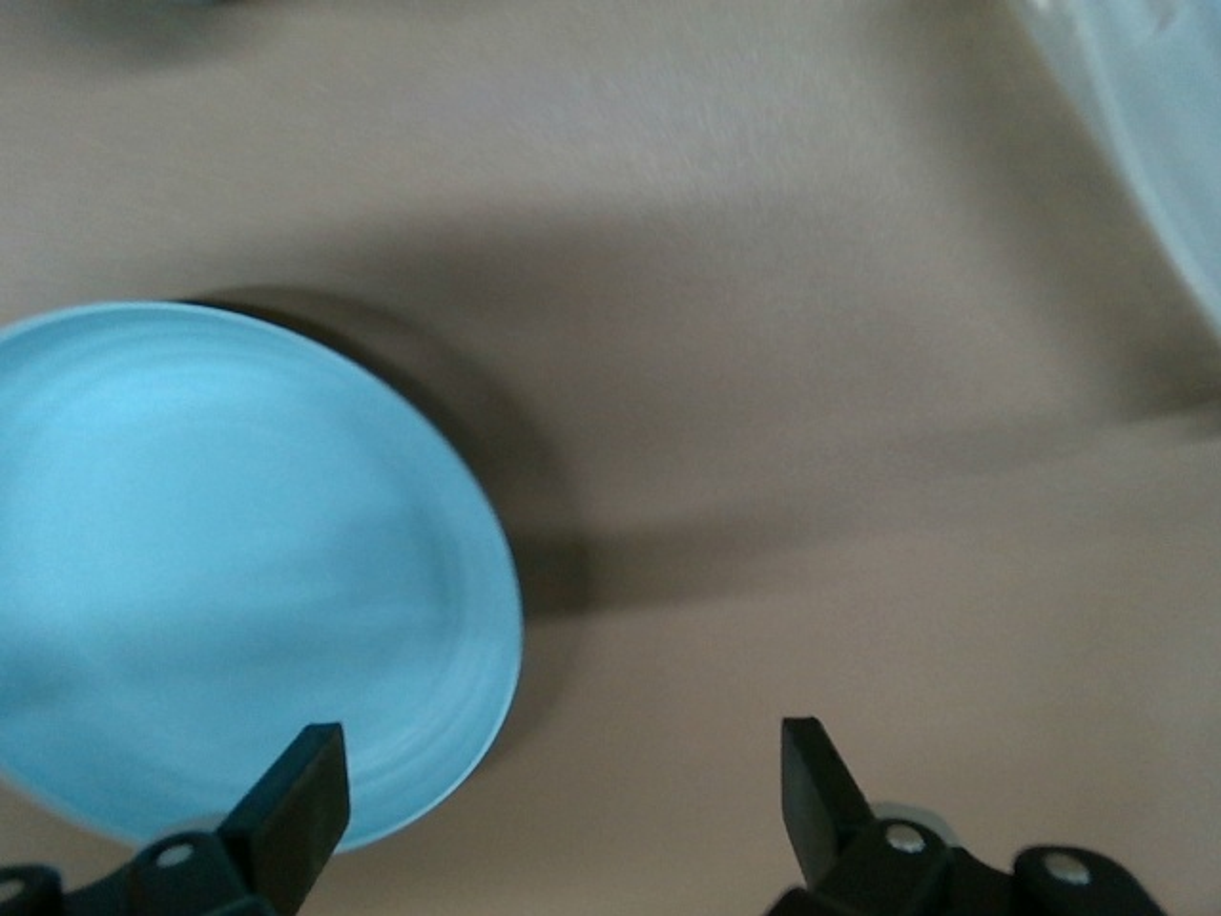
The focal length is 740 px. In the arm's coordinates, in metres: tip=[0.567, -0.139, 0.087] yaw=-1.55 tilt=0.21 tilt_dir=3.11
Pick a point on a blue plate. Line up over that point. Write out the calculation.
Blue plate: pixel (252, 552)
Spot straight below the gripper: (583, 547)
Gap right in the image: about -0.112 m
Gap up in the image: about 0.000 m
Image right, in the arm's axes = (cos(yaw), sin(yaw)) = (cos(-1.55), sin(-1.55)) = (0.021, -1.000)
Image up, in the arm's axes = (-sin(yaw), cos(yaw)) = (1.000, 0.021)
Move = gap right * image right + gap up * image up = -0.112 * (0.021, -1.000) + 0.000 * (1.000, 0.021) = (-0.002, 0.112) m
New position = tip + move = (0.567, -0.139) + (-0.002, 0.112) = (0.565, -0.027) m
Distance to move = sqrt((-0.002)^2 + 0.112^2) = 0.112 m
Lined up already (within 0.02 m)? 0.112 >= 0.02, so no
